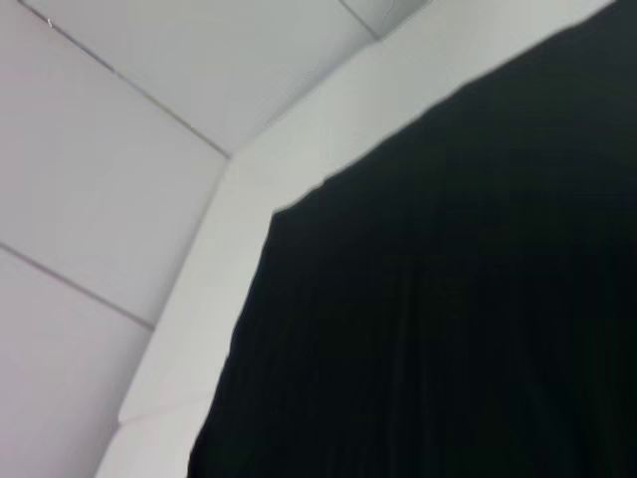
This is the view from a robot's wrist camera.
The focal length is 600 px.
the spot at pixel (198, 324) farther than the spot at pixel (487, 300) by:
43.3 cm.
